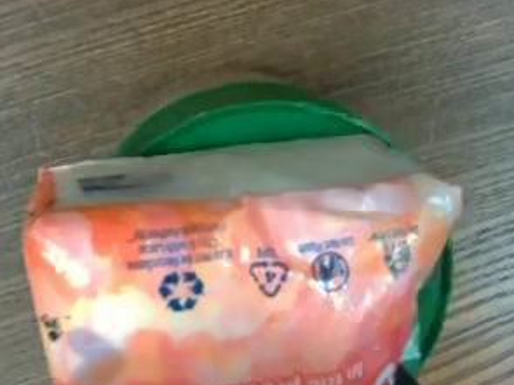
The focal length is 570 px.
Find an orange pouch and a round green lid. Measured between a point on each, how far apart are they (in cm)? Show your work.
Orange pouch: at (236, 295), depth ≈ 6.7 cm
Round green lid: at (236, 122), depth ≈ 9.2 cm
Gap across the image ≈ 2.3 cm
Depth gap = 9.2 - 6.7 = 2.5 cm
Straight-line distance = √(gap across the image² + depth gap²) = √(2.3² + 2.5²) = 3.4 cm
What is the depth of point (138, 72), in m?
0.165
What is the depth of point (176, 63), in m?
0.166
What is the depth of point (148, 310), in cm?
6.7
